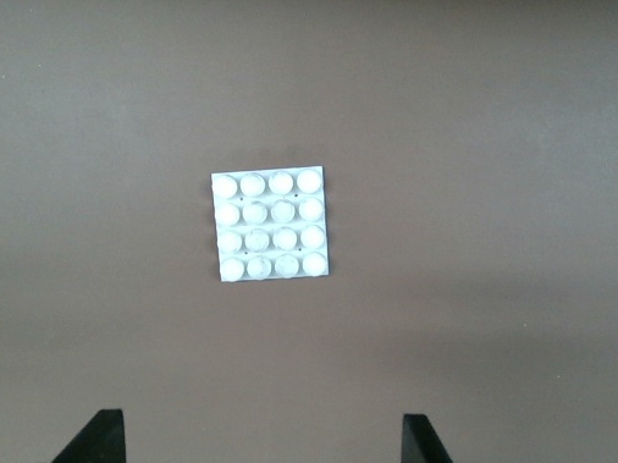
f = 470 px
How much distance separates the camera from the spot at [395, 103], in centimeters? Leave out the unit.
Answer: 54.3
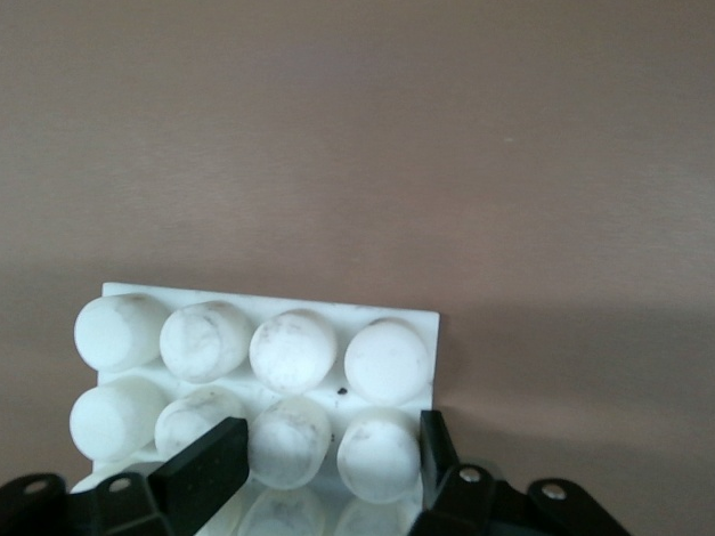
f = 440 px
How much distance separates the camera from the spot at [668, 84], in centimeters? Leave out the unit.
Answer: 14.6
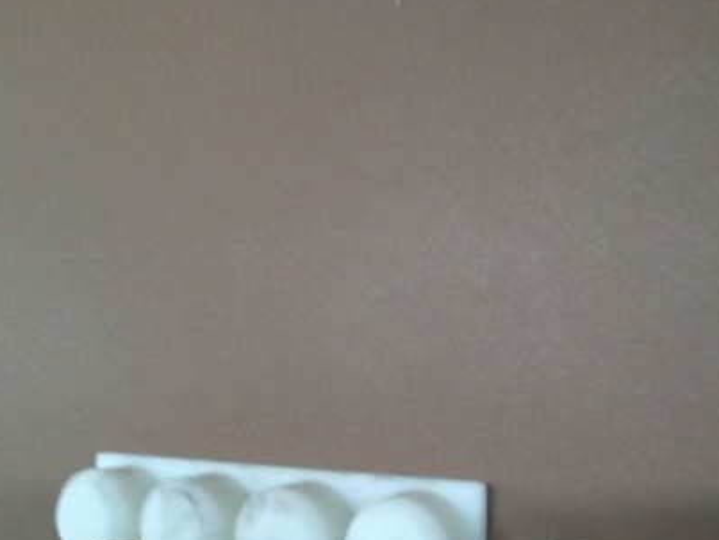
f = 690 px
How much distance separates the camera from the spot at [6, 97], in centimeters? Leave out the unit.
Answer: 28.9
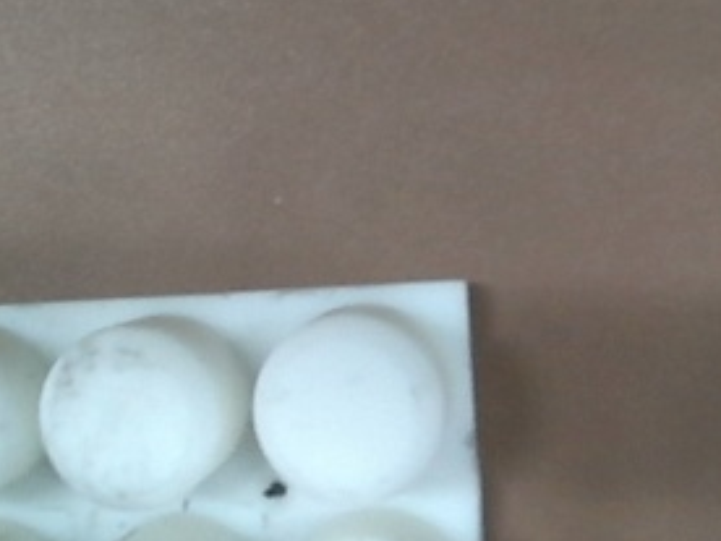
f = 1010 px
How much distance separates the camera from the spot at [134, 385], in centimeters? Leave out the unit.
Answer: 14.3
